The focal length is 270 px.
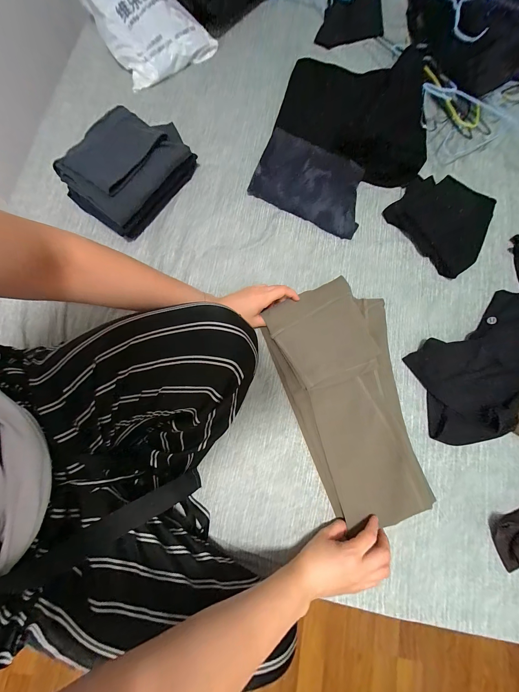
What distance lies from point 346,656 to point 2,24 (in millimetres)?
1876

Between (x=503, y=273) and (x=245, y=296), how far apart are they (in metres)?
0.49

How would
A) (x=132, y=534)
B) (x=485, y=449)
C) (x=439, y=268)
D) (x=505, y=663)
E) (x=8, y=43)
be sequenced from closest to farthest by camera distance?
(x=132, y=534)
(x=485, y=449)
(x=439, y=268)
(x=8, y=43)
(x=505, y=663)

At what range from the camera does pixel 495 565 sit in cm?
39.5

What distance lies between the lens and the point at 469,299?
0.49 m

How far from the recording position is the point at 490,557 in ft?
1.30

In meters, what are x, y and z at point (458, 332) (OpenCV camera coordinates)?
(0.363, -0.025, 0.483)

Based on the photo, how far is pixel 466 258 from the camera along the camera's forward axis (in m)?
0.50

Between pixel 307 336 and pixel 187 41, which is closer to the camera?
pixel 307 336

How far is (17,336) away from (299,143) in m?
0.67

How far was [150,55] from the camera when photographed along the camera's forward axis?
1.991 feet

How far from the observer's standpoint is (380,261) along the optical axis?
0.51m

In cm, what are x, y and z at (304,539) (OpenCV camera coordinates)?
(7.0, 29.9, 41.1)

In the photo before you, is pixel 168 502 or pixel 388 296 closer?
pixel 168 502

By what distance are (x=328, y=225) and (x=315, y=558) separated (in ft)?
1.82

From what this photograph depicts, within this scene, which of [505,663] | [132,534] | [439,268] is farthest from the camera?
[505,663]

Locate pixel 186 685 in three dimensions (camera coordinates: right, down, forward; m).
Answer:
(-0.064, 0.298, 0.233)

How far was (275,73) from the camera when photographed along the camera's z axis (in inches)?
24.87

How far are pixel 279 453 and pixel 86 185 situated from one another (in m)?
0.57

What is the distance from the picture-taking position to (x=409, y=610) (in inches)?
15.39

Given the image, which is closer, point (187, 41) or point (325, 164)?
point (325, 164)

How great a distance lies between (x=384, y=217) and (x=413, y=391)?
34.7cm

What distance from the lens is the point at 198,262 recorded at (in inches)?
20.62
